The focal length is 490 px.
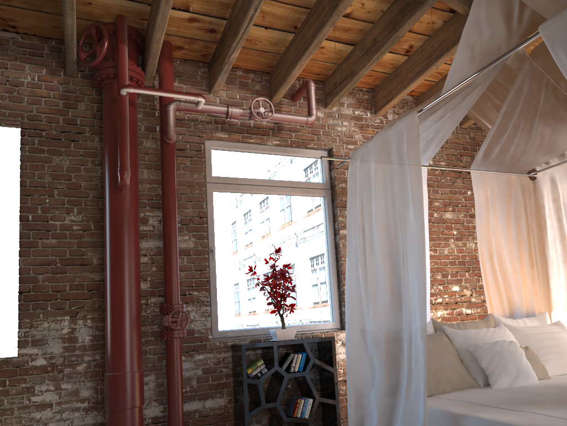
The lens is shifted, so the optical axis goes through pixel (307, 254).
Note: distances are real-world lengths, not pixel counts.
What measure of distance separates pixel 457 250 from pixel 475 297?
56 centimetres

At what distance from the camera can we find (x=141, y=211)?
13.2ft

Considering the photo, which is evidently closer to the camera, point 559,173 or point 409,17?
point 409,17

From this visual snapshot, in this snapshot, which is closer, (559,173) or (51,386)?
(51,386)

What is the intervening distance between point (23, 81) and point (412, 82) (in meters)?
3.30

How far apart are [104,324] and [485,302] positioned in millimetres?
3909

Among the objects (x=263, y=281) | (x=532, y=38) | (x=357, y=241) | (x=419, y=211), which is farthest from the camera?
(x=263, y=281)

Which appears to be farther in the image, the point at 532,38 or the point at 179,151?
the point at 179,151

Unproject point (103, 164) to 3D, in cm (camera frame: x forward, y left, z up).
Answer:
(378, 159, 70)

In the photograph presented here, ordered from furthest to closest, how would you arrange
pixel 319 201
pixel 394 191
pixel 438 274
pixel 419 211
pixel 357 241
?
pixel 438 274 → pixel 319 201 → pixel 357 241 → pixel 394 191 → pixel 419 211

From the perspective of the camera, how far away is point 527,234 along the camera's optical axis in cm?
409

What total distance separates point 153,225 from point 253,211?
93cm

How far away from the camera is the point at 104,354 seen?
3757mm

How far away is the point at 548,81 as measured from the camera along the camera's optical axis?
3295mm

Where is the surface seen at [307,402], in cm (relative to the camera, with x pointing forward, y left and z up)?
(408, 0, -123)

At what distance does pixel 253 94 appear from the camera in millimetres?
4609

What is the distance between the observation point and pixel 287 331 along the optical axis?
4.12 meters

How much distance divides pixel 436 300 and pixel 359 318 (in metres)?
2.24

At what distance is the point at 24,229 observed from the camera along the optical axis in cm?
365

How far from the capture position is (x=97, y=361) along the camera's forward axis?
147 inches

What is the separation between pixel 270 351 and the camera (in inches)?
161

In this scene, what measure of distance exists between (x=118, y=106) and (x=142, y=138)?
51 cm

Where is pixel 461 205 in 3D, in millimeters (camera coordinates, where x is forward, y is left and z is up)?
(5493, -1726, 559)
